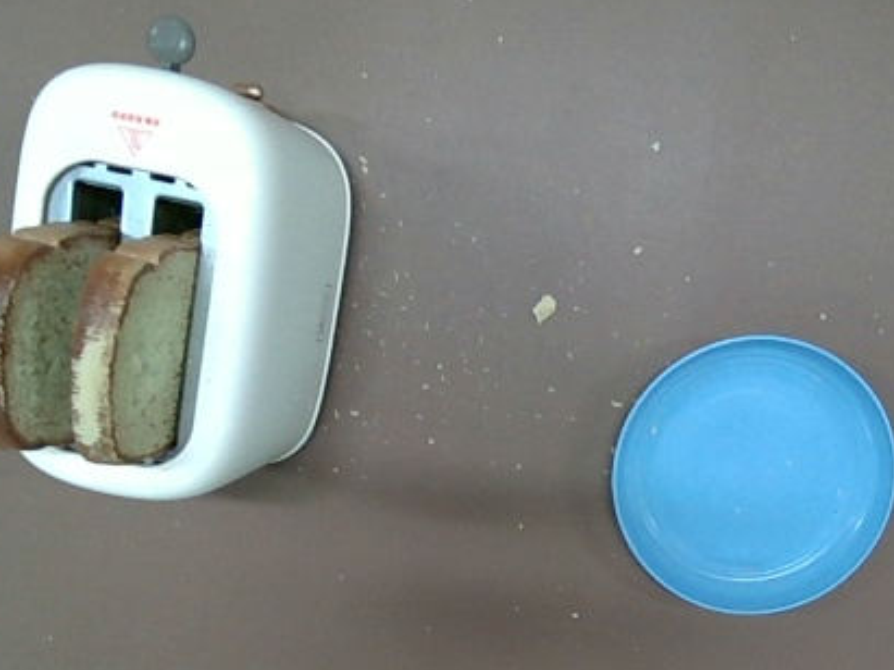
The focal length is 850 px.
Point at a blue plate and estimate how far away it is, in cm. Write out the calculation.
Position in the image: (755, 466)
Edge pixels: (741, 337), (768, 612)
Apparent size = √((768 − 741)² + (612 − 337)²) = 276 px
Actual size ≈ 19.8 cm
Distance from the camera = focal length × actual size / apparent size = 850 × 19.8 / 276 = 61.0 cm
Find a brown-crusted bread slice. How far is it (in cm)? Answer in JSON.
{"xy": [25, 279], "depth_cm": 36.4}
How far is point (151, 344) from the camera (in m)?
0.397
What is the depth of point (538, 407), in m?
0.602
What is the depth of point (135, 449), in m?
0.406
